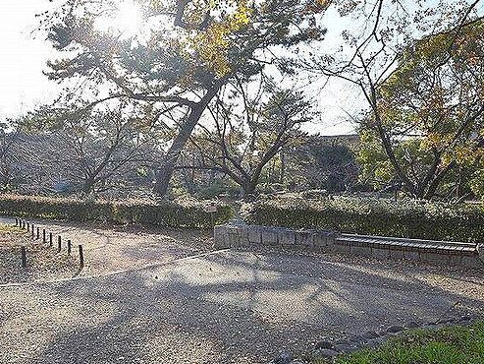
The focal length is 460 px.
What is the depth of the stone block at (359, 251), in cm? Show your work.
Endpoints: (350, 250), (371, 252)
Real span ≈ 39.1 cm
Apparent span = √((371 − 350)² + (252 − 250)²) = 21 px
Distance from the camera = focal length × real span / apparent span = 460 × 39.1 / 21 = 856.5 cm
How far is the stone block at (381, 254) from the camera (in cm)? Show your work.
Endpoints: (372, 253), (389, 255)
Real span ≈ 30.0 cm
Apparent span = √((389 − 372)² + (255 − 253)²) = 17 px
Distance from the camera = focal length × real span / apparent span = 460 × 30.0 / 17 = 811.8 cm
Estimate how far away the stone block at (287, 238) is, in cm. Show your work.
Endpoints: (279, 238), (295, 238)
Real span ≈ 31.9 cm
Apparent span = 295 − 279 = 16 px
Distance from the camera = focal length × real span / apparent span = 460 × 31.9 / 16 = 917.1 cm
